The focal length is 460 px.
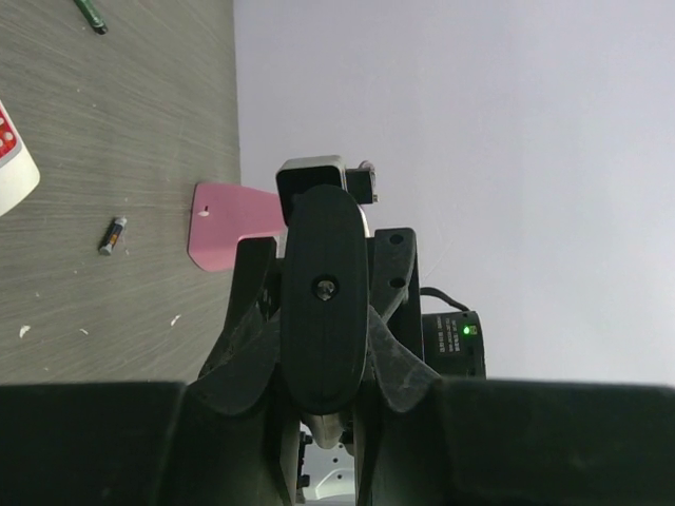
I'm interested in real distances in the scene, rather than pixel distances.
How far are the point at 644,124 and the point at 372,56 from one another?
0.481 meters

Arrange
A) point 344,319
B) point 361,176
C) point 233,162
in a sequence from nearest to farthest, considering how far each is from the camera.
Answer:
point 344,319, point 361,176, point 233,162

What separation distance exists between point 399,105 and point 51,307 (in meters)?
0.647

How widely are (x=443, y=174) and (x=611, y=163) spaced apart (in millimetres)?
286

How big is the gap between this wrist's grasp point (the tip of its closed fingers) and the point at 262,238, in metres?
0.130

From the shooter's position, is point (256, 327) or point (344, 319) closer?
point (344, 319)

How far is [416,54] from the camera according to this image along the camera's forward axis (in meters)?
0.800

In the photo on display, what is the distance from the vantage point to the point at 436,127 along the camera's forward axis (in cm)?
80.6

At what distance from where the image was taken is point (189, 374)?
22.60 inches

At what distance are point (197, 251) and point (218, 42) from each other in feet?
1.191

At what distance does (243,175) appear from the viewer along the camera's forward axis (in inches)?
33.07

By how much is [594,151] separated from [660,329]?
1.099 ft

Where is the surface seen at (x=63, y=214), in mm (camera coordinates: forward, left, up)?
(358, 218, 31)

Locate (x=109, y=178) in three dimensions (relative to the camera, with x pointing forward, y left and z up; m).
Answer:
(0.419, 0.213, 0.069)

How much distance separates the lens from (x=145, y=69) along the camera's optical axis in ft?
1.602

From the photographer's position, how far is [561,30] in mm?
777

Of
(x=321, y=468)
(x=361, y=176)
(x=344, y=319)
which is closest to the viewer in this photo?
(x=344, y=319)

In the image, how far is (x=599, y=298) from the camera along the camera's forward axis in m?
0.805

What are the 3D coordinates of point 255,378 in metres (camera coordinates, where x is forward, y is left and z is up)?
(0.083, 0.015, -0.023)

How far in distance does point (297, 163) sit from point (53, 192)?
0.671ft

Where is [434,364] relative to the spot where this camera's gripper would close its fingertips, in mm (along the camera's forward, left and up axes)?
(155, -69, -56)

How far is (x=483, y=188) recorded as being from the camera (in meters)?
0.807

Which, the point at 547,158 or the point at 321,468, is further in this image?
the point at 547,158

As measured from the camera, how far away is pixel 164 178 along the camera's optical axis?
0.528m

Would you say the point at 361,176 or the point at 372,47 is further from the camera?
the point at 372,47

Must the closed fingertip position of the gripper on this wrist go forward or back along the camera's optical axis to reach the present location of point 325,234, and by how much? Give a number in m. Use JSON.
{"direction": "back", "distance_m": 0.061}

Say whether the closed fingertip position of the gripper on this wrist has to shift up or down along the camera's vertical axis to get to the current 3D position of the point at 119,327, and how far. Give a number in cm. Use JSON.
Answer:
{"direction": "down", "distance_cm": 5.2}
